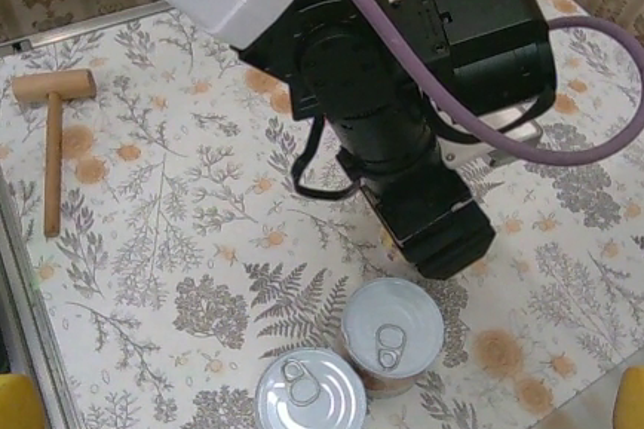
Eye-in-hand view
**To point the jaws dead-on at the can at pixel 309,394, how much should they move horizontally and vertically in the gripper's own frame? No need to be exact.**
0.01 m to the left and 0.22 m down

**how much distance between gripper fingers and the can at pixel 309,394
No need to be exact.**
Around 0.31 m

